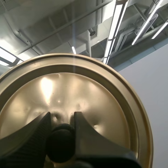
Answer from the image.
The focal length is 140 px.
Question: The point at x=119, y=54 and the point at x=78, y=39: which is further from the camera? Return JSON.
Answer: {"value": "point at x=119, y=54"}

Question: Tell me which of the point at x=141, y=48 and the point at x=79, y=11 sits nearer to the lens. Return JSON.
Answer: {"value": "point at x=79, y=11"}

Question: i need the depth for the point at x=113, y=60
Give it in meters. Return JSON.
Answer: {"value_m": 3.77}

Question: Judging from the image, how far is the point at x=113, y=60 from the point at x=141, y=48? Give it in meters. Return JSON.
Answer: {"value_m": 0.79}

